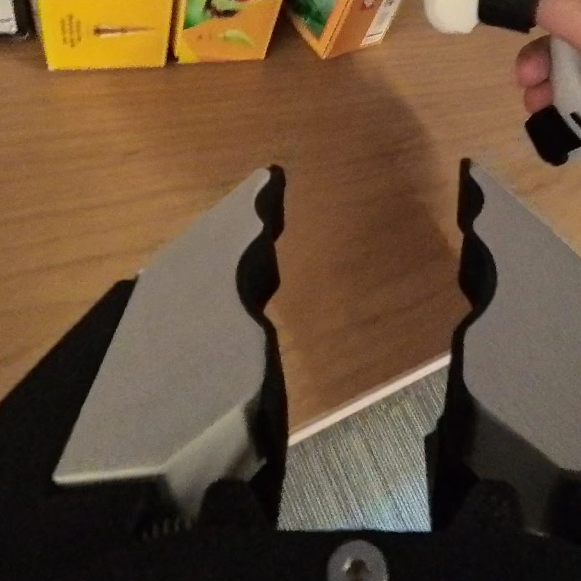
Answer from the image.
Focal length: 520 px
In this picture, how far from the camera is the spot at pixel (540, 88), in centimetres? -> 20.0 centimetres.
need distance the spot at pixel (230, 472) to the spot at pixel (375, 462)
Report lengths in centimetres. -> 84.2 centimetres.
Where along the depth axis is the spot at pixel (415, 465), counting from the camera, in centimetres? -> 88.2 centimetres.
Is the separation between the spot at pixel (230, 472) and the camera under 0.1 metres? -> Yes.
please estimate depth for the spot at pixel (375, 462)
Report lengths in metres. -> 0.868 metres.
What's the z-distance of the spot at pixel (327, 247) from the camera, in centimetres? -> 21.6 centimetres.
